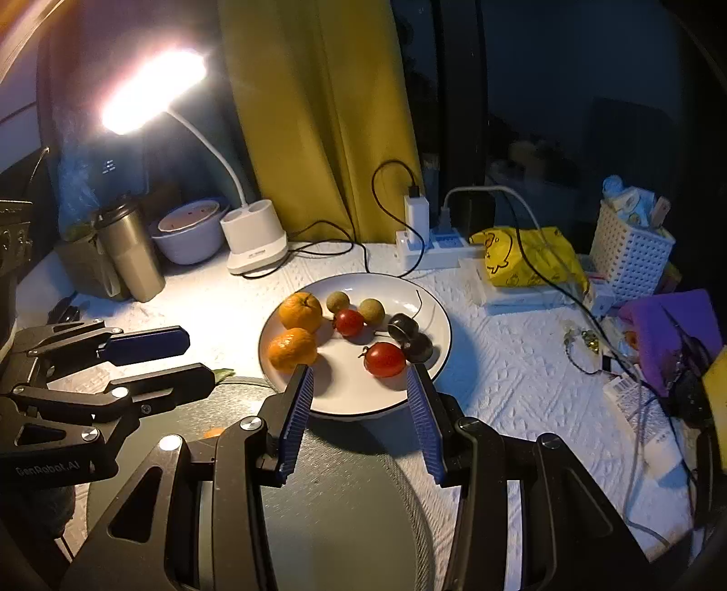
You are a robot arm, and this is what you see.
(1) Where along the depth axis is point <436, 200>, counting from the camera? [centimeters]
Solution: approx. 41.3 cm
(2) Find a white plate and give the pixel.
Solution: <345, 395>
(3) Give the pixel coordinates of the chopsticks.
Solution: not in this picture
